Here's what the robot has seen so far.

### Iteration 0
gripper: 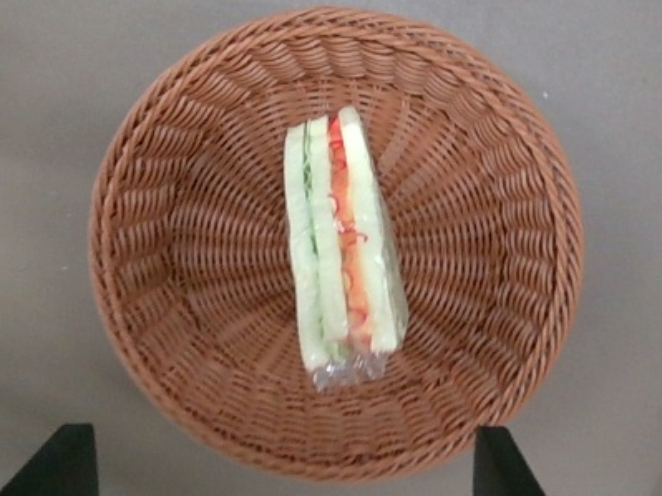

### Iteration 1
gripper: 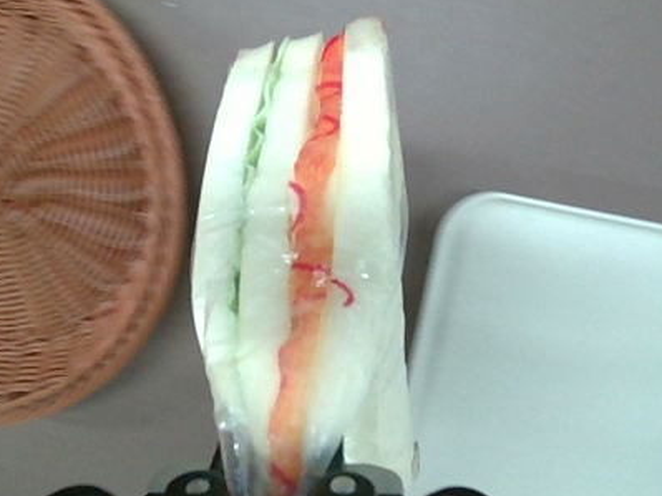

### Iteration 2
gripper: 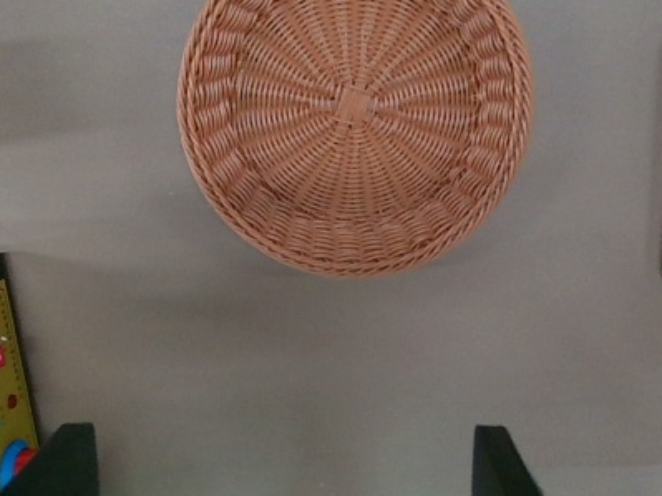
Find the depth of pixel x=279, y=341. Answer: Around 655 millimeters
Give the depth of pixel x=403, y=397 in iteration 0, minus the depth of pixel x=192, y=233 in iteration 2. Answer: -178 millimeters
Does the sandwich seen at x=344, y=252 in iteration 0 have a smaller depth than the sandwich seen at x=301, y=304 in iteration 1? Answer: Nope
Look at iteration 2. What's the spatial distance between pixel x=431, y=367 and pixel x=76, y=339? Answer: Around 362 millimeters
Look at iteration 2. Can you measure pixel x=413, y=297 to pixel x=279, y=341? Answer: Around 142 millimeters
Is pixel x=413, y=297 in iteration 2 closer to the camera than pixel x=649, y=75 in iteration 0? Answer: Nope
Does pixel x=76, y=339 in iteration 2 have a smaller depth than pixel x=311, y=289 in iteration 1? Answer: Nope
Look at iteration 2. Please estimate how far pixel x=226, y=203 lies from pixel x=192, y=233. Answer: Around 81 millimeters
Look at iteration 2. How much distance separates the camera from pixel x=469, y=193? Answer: Around 566 millimeters
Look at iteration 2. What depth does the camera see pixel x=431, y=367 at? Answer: Around 662 millimeters
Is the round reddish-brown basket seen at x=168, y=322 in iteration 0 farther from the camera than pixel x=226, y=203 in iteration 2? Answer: Nope
